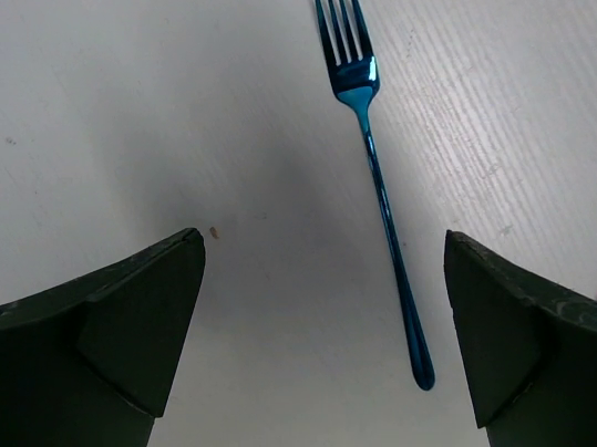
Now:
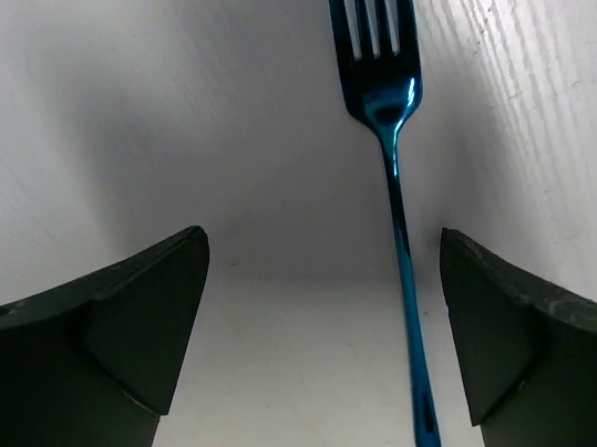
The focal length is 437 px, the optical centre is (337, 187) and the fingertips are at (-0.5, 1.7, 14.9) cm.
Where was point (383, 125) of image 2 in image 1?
[357, 104]
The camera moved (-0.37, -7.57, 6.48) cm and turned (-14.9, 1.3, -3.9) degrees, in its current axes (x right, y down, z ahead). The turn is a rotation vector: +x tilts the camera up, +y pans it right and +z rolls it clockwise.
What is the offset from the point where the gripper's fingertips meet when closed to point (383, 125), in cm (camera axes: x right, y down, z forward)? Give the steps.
In image 1: (357, 104)
Lens distortion: small
Without the rotation = (357, 104) rotated by (14.9, -1.3, 3.9) degrees = (359, -21)
Shift in y = -21 - 125 = -146 px
Pixels from centre = -21 - 187 = -208 px
Depth = (focal length * move down - pixels from centre * move ahead) / shift = (437 * (-7.57) - (-208) * 6.48) / (-146) = (-3308.09 - (-1347.84)) / (-146) = -1960.25 / (-146) = 13.4 cm
Right of the camera = (x - centre x) * depth / focal length = (383 - 337) * 13.4 / 437 = 1.4 cm
Down from the camera = (y - centre y) * depth / focal length = (125 - 187) * 13.4 / 437 = -1.9 cm
From the fingertips = (right, down, depth) - fingertips = (1.4, -1.9, 13.4) - (-0.5, 1.7, 14.9) = (1.9, -3.6, -1.5) cm
Would closing now pinch that exact spot? no
